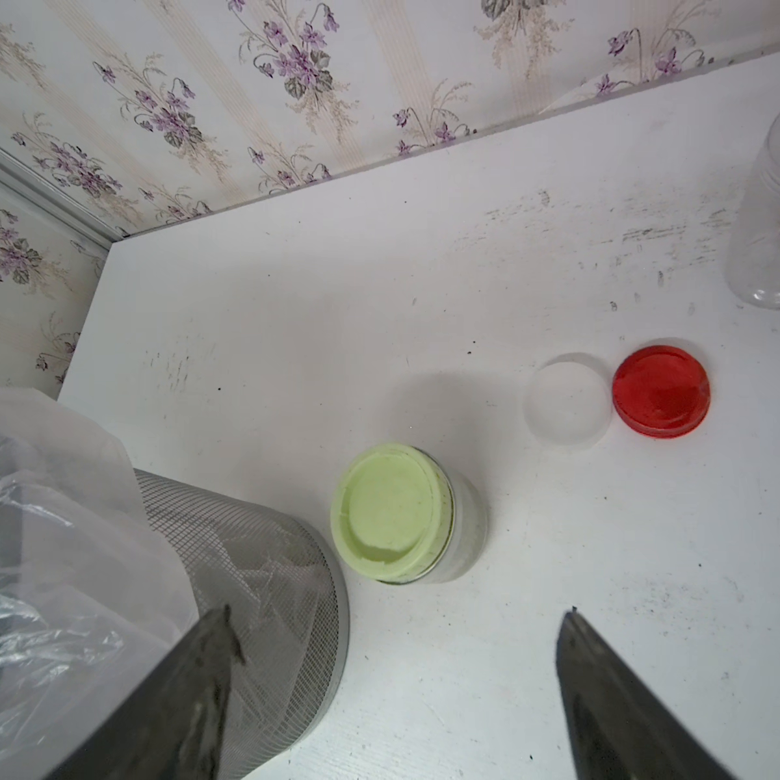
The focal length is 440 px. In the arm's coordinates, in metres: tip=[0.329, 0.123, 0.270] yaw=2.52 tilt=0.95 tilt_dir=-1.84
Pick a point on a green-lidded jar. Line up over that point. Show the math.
Green-lidded jar: pixel (396, 513)
Where the gripper would land: (551, 604)
Offset right in the image ~ -0.074 m
Offset up in the image ~ 0.050 m
Image right, in the arm's axes = (cos(yaw), sin(yaw)) = (cos(2.52), sin(2.52)) = (-0.813, 0.582)
Image up, in the arm's axes = (-sin(yaw), cos(yaw)) = (-0.582, -0.813)
Move = offset right * image right + offset up * image up = -0.074 * (-0.813, 0.582) + 0.050 * (-0.582, -0.813) = (0.031, -0.084) m
Target = tip + move = (0.329, 0.123) + (0.031, -0.084) = (0.360, 0.039) m
Length of the move = sqrt(0.031**2 + (-0.084)**2) = 0.090 m
Lined up before moving (within 0.02 m)? 0.090 >= 0.02, so no
